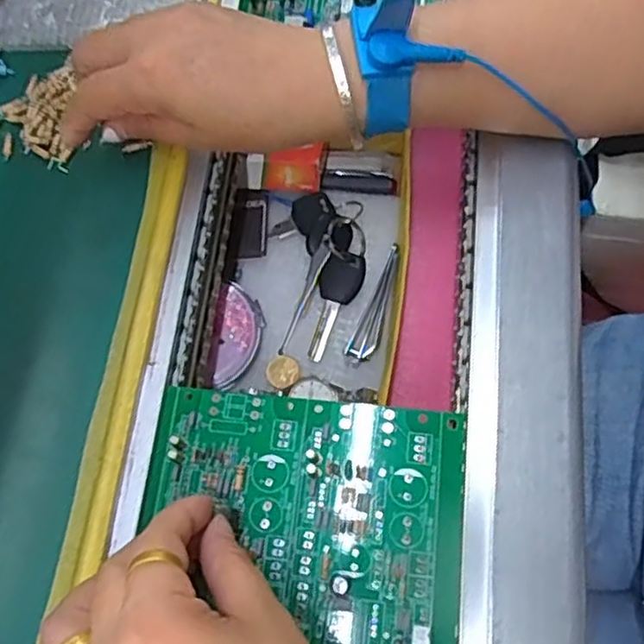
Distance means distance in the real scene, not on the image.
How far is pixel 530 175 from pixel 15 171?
0.26 metres

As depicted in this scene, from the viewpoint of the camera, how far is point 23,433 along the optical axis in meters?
0.30

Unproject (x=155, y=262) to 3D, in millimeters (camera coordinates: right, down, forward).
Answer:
(-80, -29, 332)

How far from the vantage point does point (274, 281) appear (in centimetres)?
41.6

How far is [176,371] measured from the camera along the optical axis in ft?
1.07

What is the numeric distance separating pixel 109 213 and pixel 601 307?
52.2 centimetres

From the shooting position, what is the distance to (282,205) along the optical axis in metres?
0.43

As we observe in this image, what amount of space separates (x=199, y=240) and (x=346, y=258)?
98mm

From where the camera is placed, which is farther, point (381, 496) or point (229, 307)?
point (229, 307)

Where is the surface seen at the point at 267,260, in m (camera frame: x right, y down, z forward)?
(-0.034, -0.038, 0.422)

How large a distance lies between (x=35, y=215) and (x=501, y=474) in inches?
9.97

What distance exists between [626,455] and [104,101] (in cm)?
35.7

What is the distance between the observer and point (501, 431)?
291 mm

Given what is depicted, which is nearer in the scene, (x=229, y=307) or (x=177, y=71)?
(x=177, y=71)

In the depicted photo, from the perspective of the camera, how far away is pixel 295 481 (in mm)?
301

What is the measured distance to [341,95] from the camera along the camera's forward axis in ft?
0.97

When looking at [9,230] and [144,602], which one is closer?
[144,602]

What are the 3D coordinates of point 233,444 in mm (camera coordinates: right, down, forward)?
(-40, 55, 308)

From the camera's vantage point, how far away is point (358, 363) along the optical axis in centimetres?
39.7

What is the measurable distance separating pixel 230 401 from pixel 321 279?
0.12 meters

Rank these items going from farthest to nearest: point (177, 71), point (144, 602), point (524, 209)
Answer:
point (524, 209) > point (177, 71) > point (144, 602)

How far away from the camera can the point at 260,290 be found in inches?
16.34

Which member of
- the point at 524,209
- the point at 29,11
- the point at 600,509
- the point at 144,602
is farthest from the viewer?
the point at 600,509
